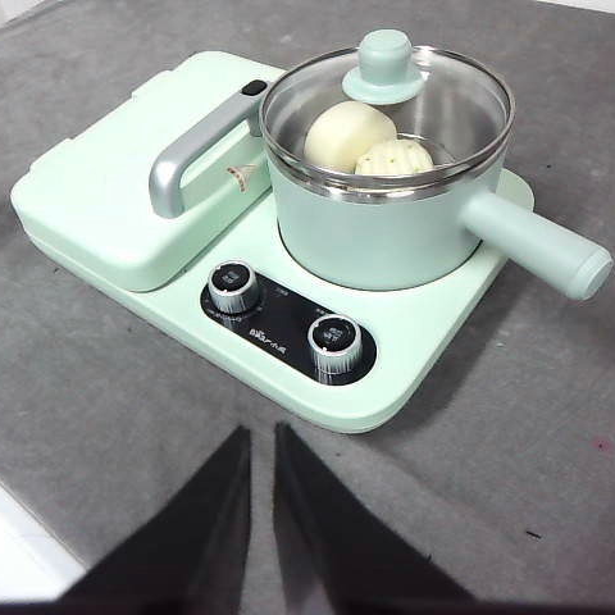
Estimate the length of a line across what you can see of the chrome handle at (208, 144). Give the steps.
True size ≈ 13.4 cm
Edge pixels: (151, 202), (272, 82)
Size in the image = sqrt((272 - 151)^2 + (202 - 82)^2) = 170 px
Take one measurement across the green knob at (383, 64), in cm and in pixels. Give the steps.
True size ≈ 4.2 cm
Edge pixels: (383, 30), (383, 104)
Size in the image = 104 - 30 = 74 px
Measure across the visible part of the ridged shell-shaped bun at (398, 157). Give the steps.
True size ≈ 4.4 cm
Edge pixels: (360, 157), (429, 157)
Size in the image = 429 - 360 = 69 px
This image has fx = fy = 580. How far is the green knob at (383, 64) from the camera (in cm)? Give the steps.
Depth = focal length * true size / size in the image = 580 * 4.2 / 74 = 32.9 cm
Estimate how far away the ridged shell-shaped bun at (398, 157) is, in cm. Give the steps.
Depth = focal length * true size / size in the image = 580 * 4.4 / 69 = 37.0 cm
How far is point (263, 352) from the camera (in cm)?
37.3
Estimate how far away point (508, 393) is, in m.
0.394
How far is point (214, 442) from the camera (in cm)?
39.8
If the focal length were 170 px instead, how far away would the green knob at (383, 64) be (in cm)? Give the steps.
Depth = focal length * true size / size in the image = 170 * 4.2 / 74 = 9.6 cm
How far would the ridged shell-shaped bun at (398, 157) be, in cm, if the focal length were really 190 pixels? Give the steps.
Depth = focal length * true size / size in the image = 190 * 4.4 / 69 = 12.1 cm
